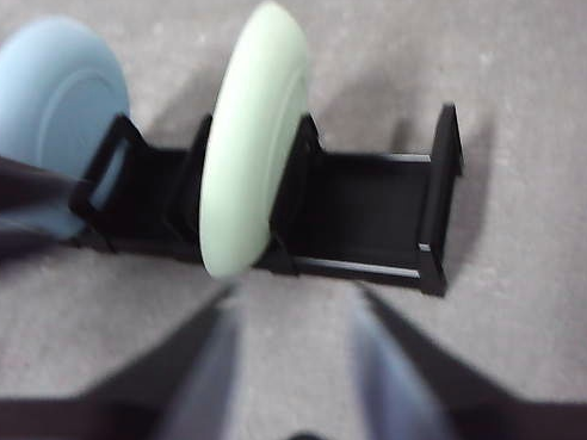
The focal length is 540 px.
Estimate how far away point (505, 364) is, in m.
0.36
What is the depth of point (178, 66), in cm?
64.6
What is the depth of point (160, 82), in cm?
64.1
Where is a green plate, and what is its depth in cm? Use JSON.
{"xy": [253, 141], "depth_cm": 30.7}
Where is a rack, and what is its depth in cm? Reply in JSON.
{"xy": [377, 208], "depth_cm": 44.5}
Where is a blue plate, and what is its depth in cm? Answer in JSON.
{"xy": [43, 105], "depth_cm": 40.6}
